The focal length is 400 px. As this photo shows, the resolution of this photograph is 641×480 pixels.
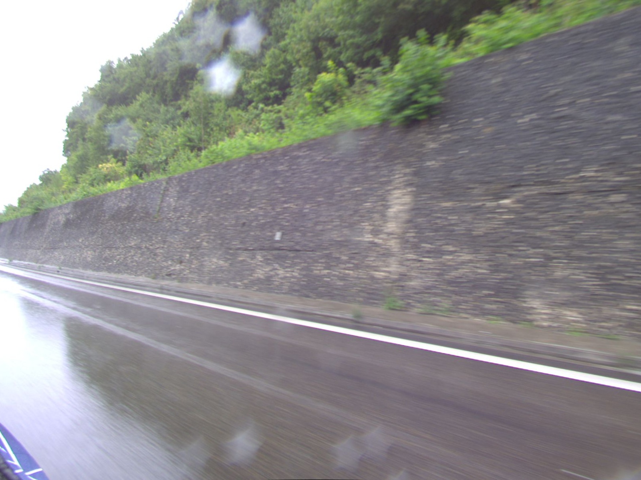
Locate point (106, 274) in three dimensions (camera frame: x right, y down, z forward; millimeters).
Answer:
(-9860, 1547, 18372)

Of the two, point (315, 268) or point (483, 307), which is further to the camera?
point (315, 268)

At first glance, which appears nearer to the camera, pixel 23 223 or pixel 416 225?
pixel 416 225

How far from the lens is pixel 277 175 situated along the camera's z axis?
11656 millimetres

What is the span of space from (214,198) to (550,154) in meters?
10.2

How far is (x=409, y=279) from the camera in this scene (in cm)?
778

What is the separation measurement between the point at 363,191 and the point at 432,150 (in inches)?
70.2

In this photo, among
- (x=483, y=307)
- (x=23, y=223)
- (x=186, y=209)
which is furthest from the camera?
(x=23, y=223)

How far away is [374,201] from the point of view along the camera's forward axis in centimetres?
890

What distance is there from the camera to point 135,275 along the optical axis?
53.0 ft

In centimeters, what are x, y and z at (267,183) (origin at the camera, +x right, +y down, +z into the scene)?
(-158, -164, 1183)

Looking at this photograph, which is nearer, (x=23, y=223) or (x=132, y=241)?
(x=132, y=241)

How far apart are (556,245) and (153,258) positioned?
13.7 metres

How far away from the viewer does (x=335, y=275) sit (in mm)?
9055

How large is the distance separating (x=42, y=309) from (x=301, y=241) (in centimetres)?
617

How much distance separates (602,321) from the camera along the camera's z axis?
5591mm

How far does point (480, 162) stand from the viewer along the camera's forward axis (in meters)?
7.54

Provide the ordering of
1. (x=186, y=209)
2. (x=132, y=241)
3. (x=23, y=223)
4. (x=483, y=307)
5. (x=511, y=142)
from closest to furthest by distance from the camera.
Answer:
1. (x=483, y=307)
2. (x=511, y=142)
3. (x=186, y=209)
4. (x=132, y=241)
5. (x=23, y=223)

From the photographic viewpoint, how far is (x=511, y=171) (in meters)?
7.02

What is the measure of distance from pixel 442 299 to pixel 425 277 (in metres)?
0.55

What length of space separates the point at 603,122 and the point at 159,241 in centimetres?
1420

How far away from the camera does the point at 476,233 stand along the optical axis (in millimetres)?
7163

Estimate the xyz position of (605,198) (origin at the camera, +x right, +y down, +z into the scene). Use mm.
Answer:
(4258, -600, 6002)
